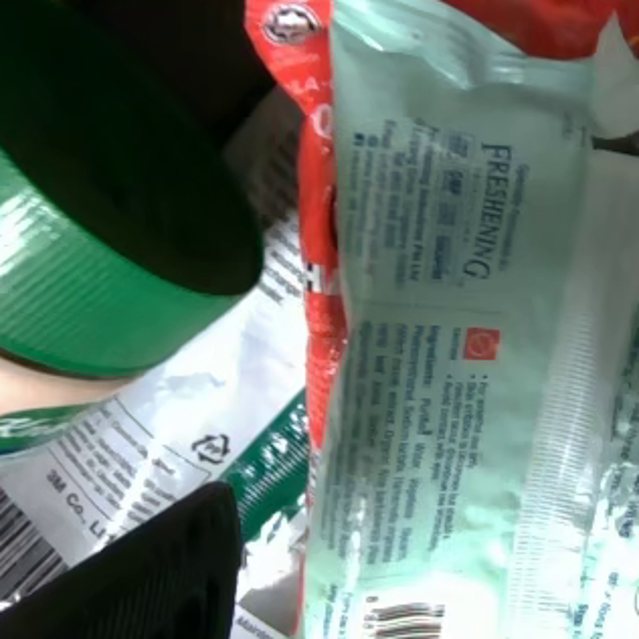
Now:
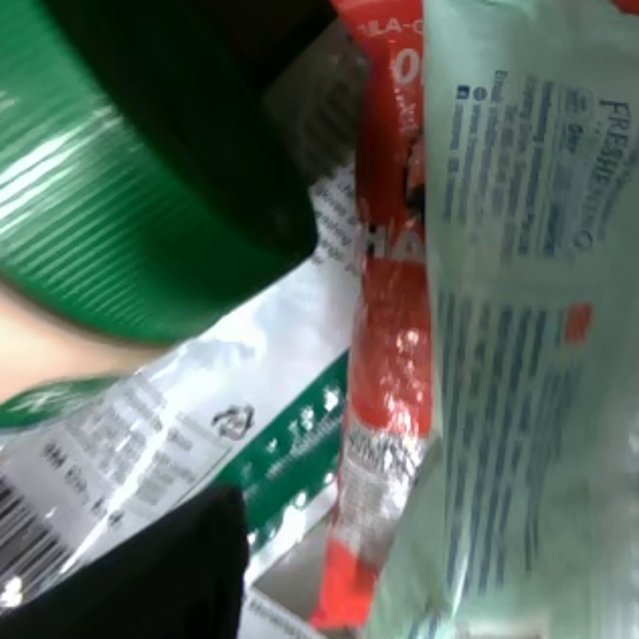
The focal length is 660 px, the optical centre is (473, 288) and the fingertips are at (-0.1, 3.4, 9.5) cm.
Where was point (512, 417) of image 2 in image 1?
[411, 420]
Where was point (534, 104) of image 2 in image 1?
[420, 150]
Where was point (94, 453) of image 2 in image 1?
[89, 479]
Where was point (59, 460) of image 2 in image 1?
[61, 485]
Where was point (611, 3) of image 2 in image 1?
[516, 47]
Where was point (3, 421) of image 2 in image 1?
out of view
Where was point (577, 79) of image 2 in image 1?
[468, 124]
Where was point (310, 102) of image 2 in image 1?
[264, 152]
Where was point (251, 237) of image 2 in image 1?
[182, 282]
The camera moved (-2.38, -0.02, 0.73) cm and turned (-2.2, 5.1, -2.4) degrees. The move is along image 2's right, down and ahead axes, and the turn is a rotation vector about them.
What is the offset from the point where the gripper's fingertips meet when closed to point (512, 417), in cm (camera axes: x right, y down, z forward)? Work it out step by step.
Same point in image 1: (411, 420)
Lens distortion: small
Corrected for the turn = (411, 420) rotated by (2.2, -5.1, 2.4) degrees = (347, 391)
Disparity in x = 347 − 512 = -165 px
Pixels from centre = 347 − 473 = -126 px
Depth = (focal length × move right − pixels from centre × move ahead) ÷ disparity = (660 × (-2.38) − (-126) × 0.73) ÷ (-165) = (-1570.8 − (-91.98)) ÷ (-165) = -1478.82 ÷ (-165) = 9.0 cm
Right of the camera = (x − centre x) × depth ÷ focal length = (512 − 473) × 9.0 ÷ 660 = 0.5 cm
Down from the camera = (y − centre y) × depth ÷ focal length = (417 − 288) × 9.0 ÷ 660 = 1.8 cm
From the fingertips = (right, down, depth) − fingertips = (0.5, 1.8, 9.0) − (-0.1, 3.4, 9.5) = (0.6, -1.6, -0.5) cm
Would closing now pinch that exact spot? maybe
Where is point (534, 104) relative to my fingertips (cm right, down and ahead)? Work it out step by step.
Same point in image 1: (420, 150)
Lens distortion: small
Corrected for the turn = (420, 150) rotated by (2.2, -5.1, 2.4) degrees = (366, 118)
Disparity in x = 366 − 534 = -168 px
Pixels from centre = 366 − 473 = -107 px
Depth = (focal length × move right − pixels from centre × move ahead) ÷ disparity = (660 × (-2.38) − (-107) × 0.73) ÷ (-168) = (-1570.8 − (-78.11)) ÷ (-168) = -1492.69 ÷ (-168) = 8.9 cm
Right of the camera = (x − centre x) × depth ÷ focal length = (534 − 473) × 8.9 ÷ 660 = 0.8 cm
Down from the camera = (y − centre y) × depth ÷ focal length = (104 − 288) × 8.9 ÷ 660 = -2.5 cm
From the fingertips = (right, down, depth) − fingertips = (0.8, -2.5, 8.9) − (-0.1, 3.4, 9.5) = (0.9, -5.9, -0.6) cm
Would closing now pinch that exact spot? no
